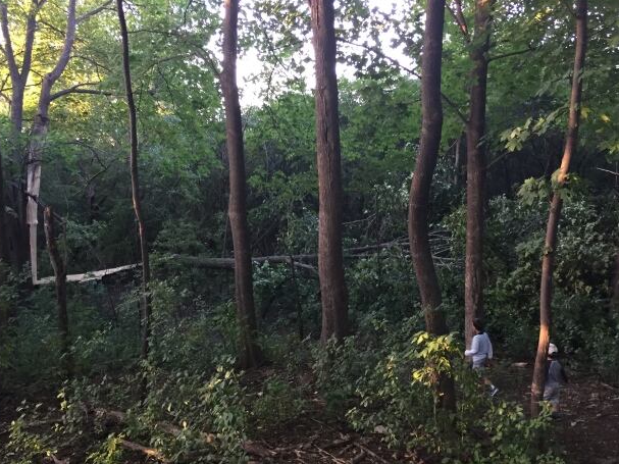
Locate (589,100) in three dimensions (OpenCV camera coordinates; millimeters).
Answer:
(3489, -1632, 6992)

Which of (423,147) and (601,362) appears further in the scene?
(601,362)

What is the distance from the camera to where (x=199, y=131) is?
14099 mm

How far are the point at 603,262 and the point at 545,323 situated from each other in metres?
6.45

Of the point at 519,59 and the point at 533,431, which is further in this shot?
the point at 519,59

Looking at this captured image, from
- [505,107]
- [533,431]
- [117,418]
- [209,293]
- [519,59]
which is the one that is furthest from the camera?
[209,293]

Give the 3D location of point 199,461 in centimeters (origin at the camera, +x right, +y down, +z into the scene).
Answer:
(-99, 207, 497)

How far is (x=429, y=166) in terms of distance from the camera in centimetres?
676

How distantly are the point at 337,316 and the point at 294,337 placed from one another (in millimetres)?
2272

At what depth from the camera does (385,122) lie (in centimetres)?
937

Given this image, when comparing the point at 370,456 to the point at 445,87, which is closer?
the point at 370,456

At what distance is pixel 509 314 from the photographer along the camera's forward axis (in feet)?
35.7

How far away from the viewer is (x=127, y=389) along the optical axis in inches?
278

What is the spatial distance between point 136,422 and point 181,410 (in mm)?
497

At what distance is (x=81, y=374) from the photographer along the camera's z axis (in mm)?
8497

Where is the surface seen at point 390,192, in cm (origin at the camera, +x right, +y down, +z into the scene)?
(198, -97, 1374)

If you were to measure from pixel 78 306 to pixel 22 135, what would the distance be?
5.42m

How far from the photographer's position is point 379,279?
12.6 metres

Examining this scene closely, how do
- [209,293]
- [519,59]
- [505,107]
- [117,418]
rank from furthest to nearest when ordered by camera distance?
[209,293] > [505,107] > [519,59] > [117,418]

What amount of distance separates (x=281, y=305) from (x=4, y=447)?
8.58m

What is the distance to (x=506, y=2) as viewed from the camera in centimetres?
768

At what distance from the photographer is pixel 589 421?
7313 millimetres

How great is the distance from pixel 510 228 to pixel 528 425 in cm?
826
